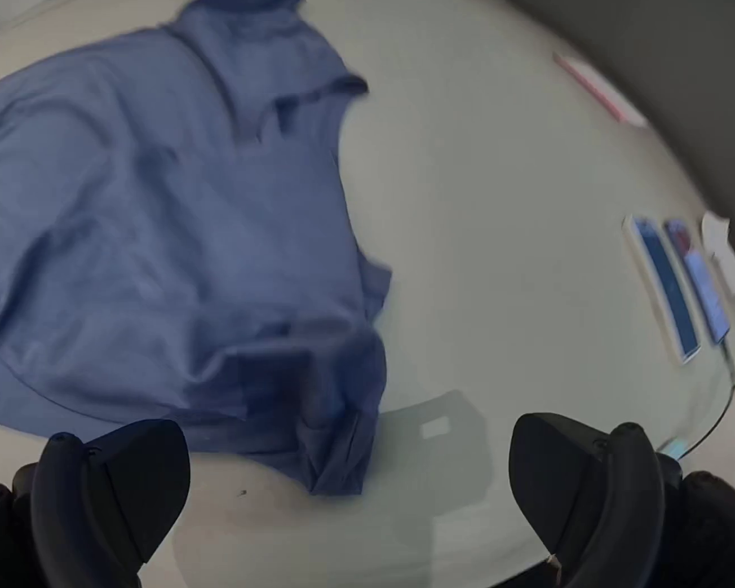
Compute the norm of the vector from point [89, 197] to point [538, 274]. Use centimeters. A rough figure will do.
31 cm.
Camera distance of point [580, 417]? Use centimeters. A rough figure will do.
16 cm.
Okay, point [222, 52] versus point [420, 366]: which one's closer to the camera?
Point [420, 366].
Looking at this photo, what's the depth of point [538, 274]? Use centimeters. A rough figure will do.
20 cm.
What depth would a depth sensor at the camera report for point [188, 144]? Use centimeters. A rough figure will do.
19 cm.
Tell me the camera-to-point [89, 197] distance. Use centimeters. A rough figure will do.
15 cm.
